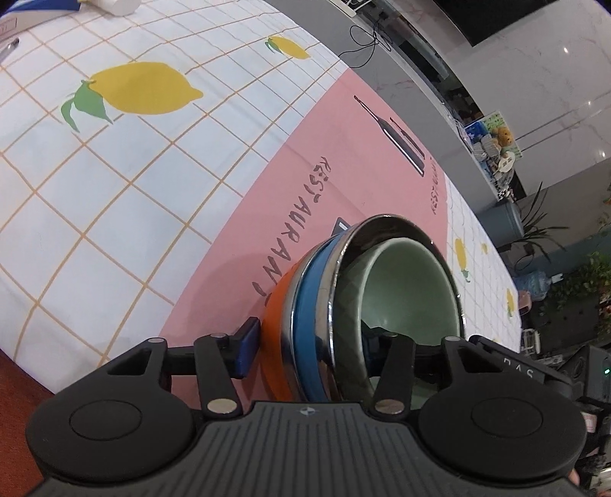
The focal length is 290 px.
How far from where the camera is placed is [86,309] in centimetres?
11.6

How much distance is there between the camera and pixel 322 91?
0.33 meters

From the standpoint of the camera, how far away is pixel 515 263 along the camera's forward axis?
6.770ft

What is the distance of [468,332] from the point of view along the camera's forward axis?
1.242 ft

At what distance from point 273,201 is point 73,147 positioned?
0.16 meters

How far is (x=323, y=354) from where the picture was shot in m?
0.10

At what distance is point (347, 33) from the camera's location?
1021 mm

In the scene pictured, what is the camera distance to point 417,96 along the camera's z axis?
3.877 ft

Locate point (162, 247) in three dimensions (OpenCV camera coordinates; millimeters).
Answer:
(-86, -5, 156)

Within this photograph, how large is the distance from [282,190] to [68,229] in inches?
6.46

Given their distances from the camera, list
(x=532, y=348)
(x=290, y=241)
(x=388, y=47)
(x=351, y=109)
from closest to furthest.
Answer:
1. (x=290, y=241)
2. (x=351, y=109)
3. (x=388, y=47)
4. (x=532, y=348)

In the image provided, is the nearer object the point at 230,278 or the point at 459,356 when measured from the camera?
the point at 459,356

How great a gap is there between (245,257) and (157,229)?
6.2cm

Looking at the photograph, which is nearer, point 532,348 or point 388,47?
point 388,47

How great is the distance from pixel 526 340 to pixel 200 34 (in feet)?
9.86

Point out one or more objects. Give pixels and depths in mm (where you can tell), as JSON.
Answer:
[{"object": "cable", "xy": [366, 41]}, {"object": "pale green bowl", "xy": [412, 290], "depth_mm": 182}, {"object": "lemon-print tablecloth", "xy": [114, 190], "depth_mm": 144}, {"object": "white tube", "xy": [114, 5]}, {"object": "pen", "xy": [9, 46]}]

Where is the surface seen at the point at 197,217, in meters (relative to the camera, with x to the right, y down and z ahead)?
(-0.071, -0.025, 0.177)

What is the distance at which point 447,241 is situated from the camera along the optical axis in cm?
41.8
